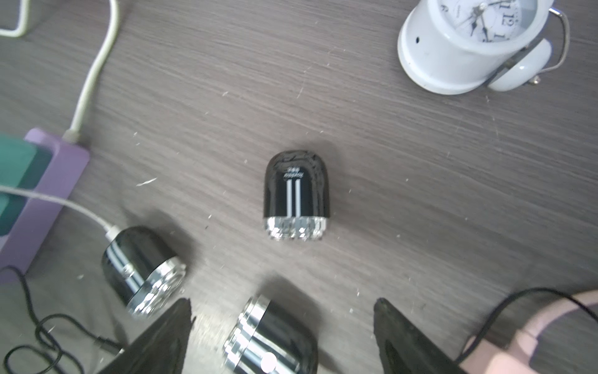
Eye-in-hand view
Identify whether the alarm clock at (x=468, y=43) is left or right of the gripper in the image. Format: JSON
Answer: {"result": "right"}
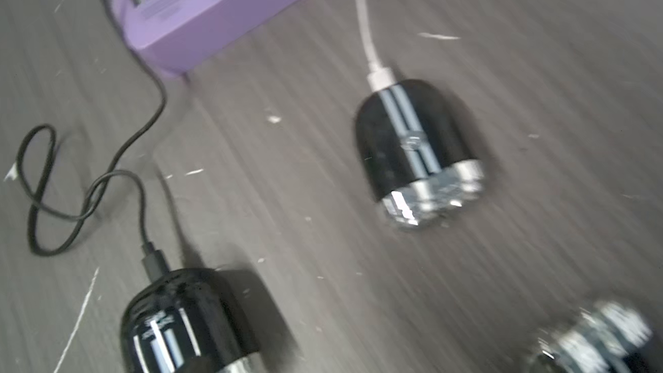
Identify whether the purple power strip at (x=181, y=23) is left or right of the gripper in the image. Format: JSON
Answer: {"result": "left"}
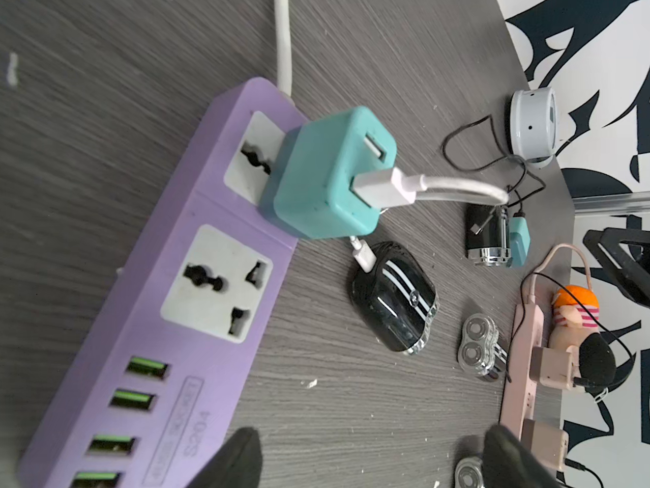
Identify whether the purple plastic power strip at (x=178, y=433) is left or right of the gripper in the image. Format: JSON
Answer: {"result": "left"}
